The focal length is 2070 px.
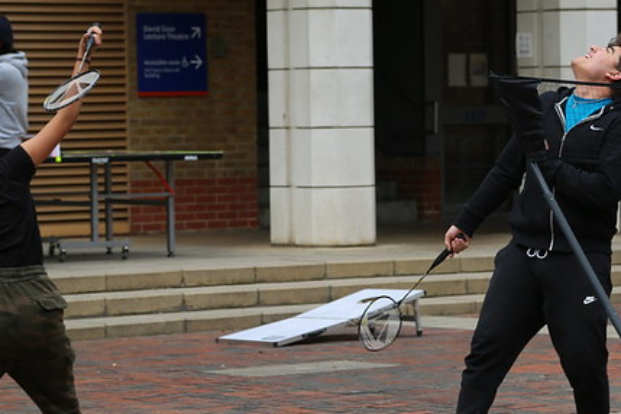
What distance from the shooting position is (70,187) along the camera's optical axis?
20220 millimetres

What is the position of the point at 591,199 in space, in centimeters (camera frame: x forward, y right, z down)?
(837, 114, -3)

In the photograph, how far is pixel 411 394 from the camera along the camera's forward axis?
11.4 m

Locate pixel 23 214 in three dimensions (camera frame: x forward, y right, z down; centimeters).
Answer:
(736, -102, 3)

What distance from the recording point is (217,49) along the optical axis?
21.1 meters

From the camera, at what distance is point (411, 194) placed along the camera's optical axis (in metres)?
22.4

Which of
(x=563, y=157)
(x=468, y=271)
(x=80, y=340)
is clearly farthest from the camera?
(x=468, y=271)

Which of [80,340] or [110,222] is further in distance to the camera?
[110,222]

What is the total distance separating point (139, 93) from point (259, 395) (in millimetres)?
9428

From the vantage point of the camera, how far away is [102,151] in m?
20.5

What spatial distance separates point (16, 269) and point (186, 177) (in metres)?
13.5

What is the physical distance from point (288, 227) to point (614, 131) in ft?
33.6

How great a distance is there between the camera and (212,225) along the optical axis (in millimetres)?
21087

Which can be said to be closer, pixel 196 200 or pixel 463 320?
pixel 463 320

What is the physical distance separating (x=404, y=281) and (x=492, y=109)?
6638mm

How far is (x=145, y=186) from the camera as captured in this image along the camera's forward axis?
2052 centimetres

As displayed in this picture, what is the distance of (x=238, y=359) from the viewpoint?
1337 centimetres

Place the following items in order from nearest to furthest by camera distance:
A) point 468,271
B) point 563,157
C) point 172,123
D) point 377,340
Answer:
point 563,157
point 377,340
point 468,271
point 172,123

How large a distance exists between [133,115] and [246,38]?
1.57m

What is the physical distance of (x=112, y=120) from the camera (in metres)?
20.5

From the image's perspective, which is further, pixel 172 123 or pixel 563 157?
pixel 172 123

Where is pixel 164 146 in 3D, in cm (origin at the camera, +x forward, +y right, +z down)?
(2073, -147, -60)

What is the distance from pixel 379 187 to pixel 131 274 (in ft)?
22.9
